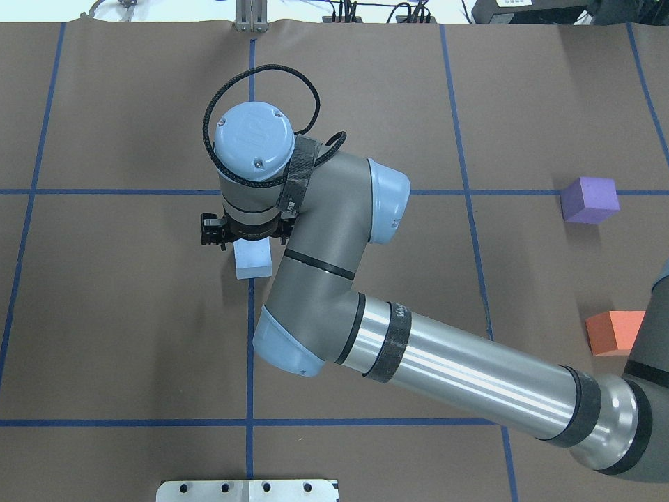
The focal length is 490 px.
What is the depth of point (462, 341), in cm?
46.5
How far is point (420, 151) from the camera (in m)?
0.936
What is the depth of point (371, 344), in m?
0.458
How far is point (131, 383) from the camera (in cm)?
77.7
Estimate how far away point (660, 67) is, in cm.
102.0
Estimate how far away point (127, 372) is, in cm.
78.8
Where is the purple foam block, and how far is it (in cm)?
(589, 201), 83.4 cm
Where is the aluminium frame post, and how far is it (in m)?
(251, 15), 0.992 m
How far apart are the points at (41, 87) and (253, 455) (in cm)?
80.3
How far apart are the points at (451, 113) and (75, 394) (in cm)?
86.0
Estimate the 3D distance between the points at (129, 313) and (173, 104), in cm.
42.8
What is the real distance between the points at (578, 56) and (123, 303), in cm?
104.4
